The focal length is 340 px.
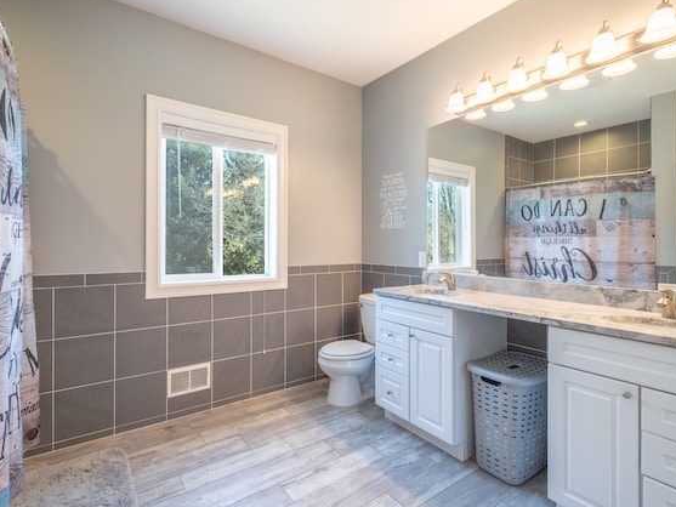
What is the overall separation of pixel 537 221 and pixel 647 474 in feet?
4.08

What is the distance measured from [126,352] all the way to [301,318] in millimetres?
1243

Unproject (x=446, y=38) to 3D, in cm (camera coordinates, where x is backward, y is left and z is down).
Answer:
(-241, -74, -149)

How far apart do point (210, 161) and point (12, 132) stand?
1.27 metres

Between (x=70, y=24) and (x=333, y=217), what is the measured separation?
6.80 feet

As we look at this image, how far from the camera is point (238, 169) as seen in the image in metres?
2.58

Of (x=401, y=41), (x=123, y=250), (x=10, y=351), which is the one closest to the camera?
(x=10, y=351)

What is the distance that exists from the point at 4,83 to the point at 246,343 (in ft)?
6.36

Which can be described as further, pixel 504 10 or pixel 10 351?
pixel 504 10

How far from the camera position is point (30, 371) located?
5.02 feet

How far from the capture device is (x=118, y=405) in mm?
2032

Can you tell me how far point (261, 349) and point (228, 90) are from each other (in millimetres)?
1909

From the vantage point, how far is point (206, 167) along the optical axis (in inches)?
95.0

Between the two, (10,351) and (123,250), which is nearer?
(10,351)

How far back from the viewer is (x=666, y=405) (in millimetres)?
1207

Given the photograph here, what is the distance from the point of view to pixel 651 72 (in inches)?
65.4

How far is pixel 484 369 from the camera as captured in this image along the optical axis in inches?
70.6

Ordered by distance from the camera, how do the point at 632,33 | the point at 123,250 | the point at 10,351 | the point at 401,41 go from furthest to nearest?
the point at 401,41 > the point at 123,250 > the point at 632,33 > the point at 10,351

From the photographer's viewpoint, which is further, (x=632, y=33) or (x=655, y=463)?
(x=632, y=33)

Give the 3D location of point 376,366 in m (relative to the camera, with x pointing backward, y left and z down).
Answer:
(-2.32, -0.25, 0.76)

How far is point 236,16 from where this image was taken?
2125 millimetres

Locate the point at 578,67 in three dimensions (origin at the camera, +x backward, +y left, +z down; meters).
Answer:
(-1.85, -1.24, -0.97)

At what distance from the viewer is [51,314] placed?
71.5 inches
